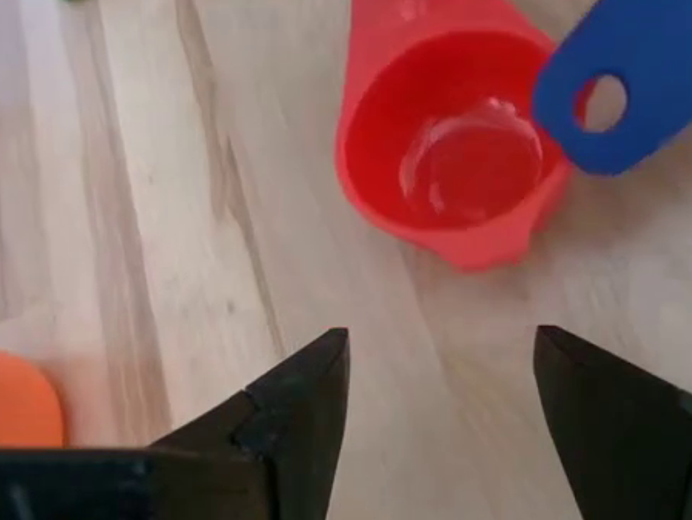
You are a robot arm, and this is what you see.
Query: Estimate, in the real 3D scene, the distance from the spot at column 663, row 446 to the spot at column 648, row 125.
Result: 2.2 in
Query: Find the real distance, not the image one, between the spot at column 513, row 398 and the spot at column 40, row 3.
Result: 10.8 in
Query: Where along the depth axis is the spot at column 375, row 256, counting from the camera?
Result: 5.9 in
